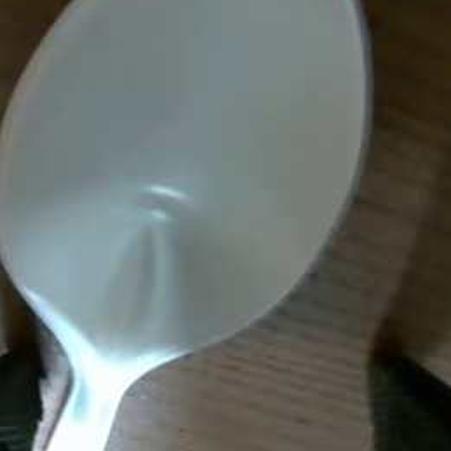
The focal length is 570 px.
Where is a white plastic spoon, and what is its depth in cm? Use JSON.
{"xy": [185, 166], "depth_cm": 6.9}
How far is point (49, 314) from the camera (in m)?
0.079
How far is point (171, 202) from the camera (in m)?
0.072
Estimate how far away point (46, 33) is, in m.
0.064
